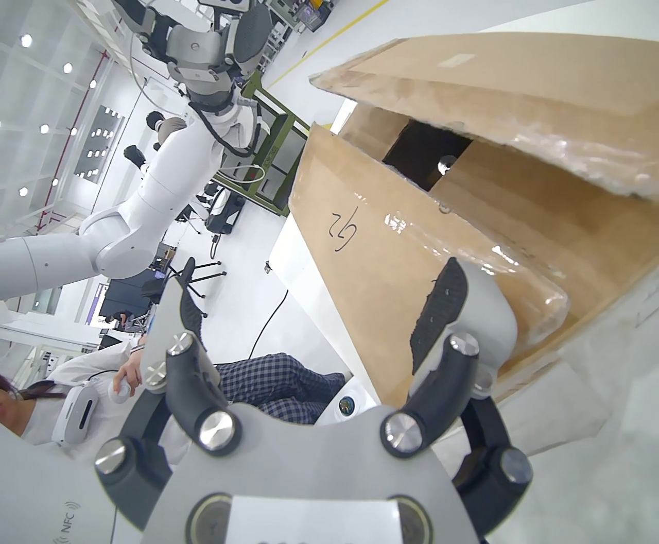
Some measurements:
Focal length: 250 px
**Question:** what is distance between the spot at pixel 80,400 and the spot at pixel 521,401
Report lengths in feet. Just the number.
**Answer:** 3.0

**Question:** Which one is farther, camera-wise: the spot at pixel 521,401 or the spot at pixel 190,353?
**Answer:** spot at pixel 521,401

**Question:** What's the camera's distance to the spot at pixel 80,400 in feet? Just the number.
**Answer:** 2.0

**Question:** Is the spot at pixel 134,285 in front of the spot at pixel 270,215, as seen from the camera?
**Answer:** No

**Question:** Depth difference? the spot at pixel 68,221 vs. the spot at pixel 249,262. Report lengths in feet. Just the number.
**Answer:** 7.6

